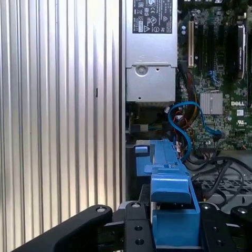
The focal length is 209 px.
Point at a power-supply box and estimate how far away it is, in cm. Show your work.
Pixel: (151, 53)
Opposite edges: (126, 51), (177, 51)
Apparent size = 177 - 126 = 51 px
Actual size ~ 6.4 cm
Depth = focal length * actual size / apparent size = 209 * 6.4 / 51 = 26.2 cm
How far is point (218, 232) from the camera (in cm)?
9.0
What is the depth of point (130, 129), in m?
0.290
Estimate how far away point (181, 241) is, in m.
0.102
